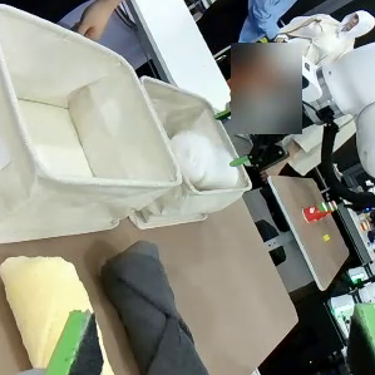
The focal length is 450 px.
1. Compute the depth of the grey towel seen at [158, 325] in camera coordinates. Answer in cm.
52.5 cm
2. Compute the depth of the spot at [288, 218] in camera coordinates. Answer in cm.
202.3 cm
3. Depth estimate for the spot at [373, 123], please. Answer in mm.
629 mm
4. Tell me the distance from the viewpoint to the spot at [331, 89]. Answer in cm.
65.0 cm
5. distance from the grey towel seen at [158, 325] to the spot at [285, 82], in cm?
38.4 cm
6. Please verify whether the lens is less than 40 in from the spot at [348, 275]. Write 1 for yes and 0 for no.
0
